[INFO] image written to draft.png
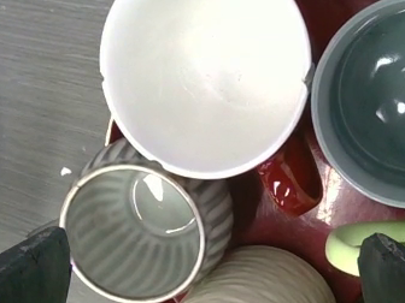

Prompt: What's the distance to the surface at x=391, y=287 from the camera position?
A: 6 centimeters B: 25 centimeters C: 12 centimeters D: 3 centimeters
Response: C

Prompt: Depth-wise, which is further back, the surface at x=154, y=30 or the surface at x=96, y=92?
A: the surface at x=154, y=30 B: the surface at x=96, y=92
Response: B

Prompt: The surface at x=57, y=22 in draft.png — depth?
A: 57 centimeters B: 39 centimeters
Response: B

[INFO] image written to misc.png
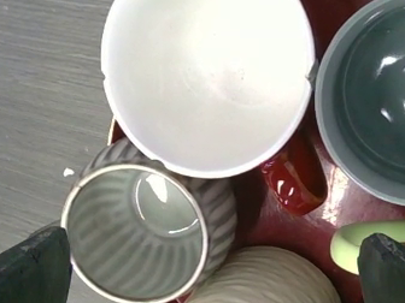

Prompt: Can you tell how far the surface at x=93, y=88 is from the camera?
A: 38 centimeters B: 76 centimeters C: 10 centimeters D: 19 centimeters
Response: A

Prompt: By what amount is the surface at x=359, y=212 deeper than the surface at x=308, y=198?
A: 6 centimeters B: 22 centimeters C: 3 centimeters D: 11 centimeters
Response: A

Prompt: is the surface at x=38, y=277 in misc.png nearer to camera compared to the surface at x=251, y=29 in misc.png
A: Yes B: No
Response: A

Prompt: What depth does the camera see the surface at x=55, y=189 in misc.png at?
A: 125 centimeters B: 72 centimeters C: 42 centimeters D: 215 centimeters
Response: C

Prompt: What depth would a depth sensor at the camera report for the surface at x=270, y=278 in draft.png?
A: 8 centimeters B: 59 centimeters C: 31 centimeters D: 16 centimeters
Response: C

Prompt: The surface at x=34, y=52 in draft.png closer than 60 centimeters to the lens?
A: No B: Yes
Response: B

